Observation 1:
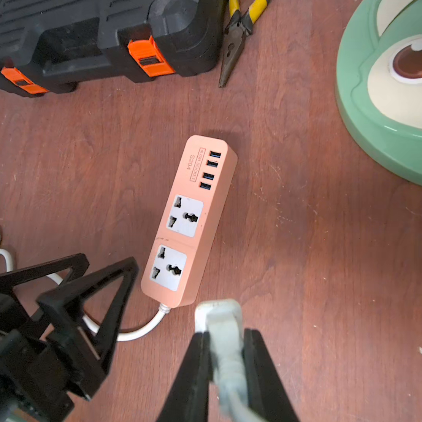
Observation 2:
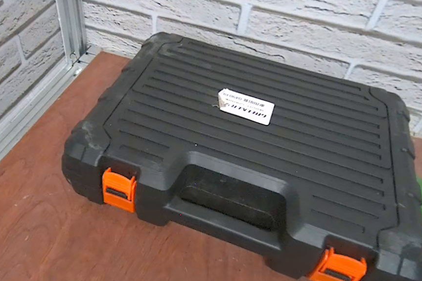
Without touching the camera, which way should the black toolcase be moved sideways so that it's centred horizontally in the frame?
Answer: left
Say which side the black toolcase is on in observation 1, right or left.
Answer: left
